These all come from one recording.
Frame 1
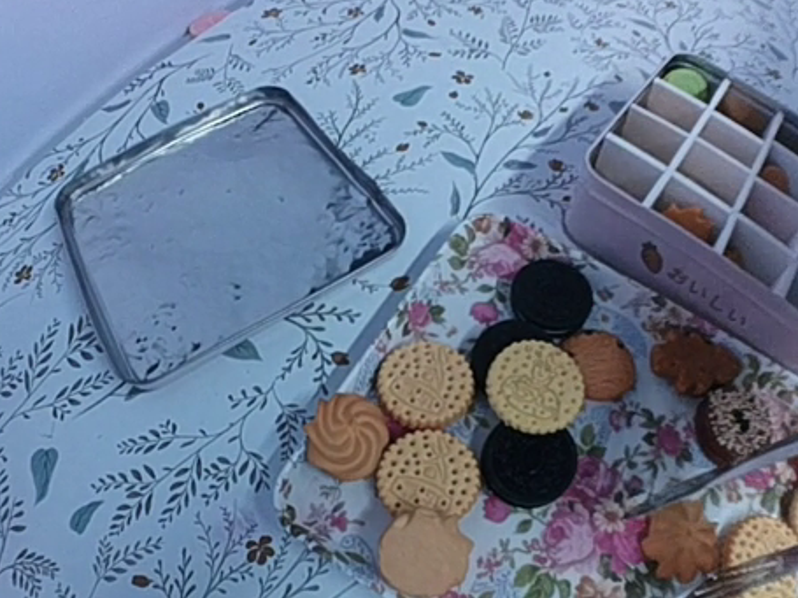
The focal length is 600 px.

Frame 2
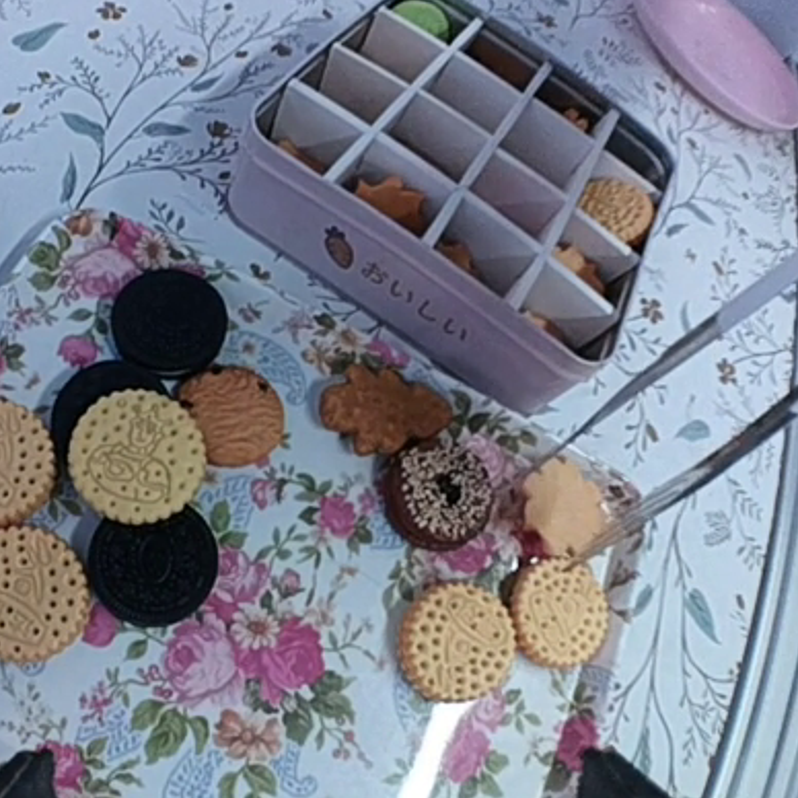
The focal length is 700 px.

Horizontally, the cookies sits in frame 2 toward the left.
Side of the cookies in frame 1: right.
